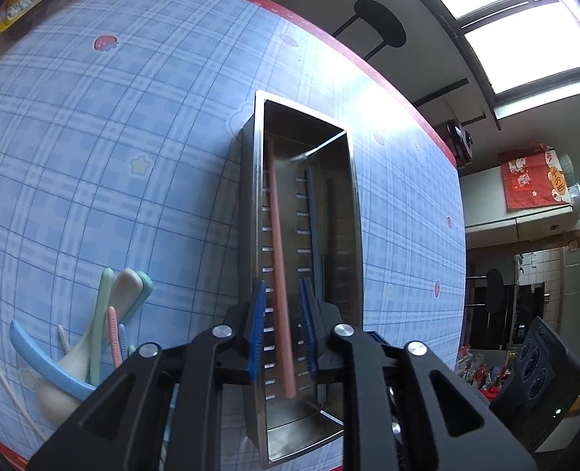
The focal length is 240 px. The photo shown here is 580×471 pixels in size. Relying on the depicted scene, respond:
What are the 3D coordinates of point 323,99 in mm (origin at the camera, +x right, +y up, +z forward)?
(42, 162, 252)

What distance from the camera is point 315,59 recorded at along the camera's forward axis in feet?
0.85

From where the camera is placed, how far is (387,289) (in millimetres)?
269

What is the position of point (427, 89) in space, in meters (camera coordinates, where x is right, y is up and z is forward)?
(0.796, 0.824, 1.010)

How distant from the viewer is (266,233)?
187mm

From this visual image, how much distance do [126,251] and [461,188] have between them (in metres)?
2.05

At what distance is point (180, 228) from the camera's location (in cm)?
15.2

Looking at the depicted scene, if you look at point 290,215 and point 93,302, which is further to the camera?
point 290,215

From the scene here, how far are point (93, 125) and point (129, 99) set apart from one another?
3.6cm

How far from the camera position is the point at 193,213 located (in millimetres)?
158

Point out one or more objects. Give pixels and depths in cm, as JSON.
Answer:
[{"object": "worktop", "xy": [126, 153], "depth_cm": 13.3}, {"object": "pink chopstick", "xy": [280, 258], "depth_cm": 18.9}, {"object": "steel tray", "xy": [260, 251], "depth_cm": 14.0}]

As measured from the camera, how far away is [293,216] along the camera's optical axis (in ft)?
0.67

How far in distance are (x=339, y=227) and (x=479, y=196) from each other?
5.993 ft

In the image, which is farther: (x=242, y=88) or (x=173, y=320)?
(x=242, y=88)

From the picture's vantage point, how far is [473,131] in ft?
3.86

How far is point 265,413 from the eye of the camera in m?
0.12

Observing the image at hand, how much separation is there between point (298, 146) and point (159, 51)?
16.9 cm

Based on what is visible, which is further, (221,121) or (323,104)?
(323,104)
